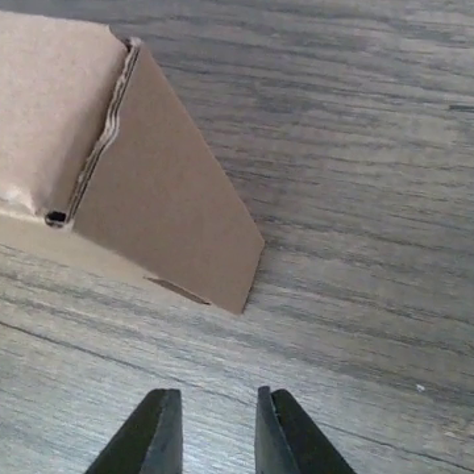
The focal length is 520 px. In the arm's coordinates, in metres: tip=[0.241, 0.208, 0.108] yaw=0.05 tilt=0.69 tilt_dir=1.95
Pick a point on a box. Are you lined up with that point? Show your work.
Box: pixel (34, 134)
Spot straight below the gripper: (286, 383)
Offset right in the image ≈ -0.016 m
Offset up in the image ≈ 0.042 m
Image right, in the arm's axes = (cos(yaw), sin(yaw)) = (cos(0.05), sin(0.05)) = (0.999, 0.050)
Image up, in the arm's axes = (-sin(yaw), cos(yaw)) = (-0.050, 0.999)
Move = offset right × image right + offset up × image up = -0.016 × (0.999, 0.050) + 0.042 × (-0.050, 0.999) = (-0.018, 0.041) m
Goal = tip + move = (0.241, 0.208) + (-0.018, 0.041) = (0.223, 0.249) m
Distance to move = √((-0.018)² + 0.041²) = 0.045 m
Lined up (within 0.02 m)? 0.045 ≥ 0.02, so no
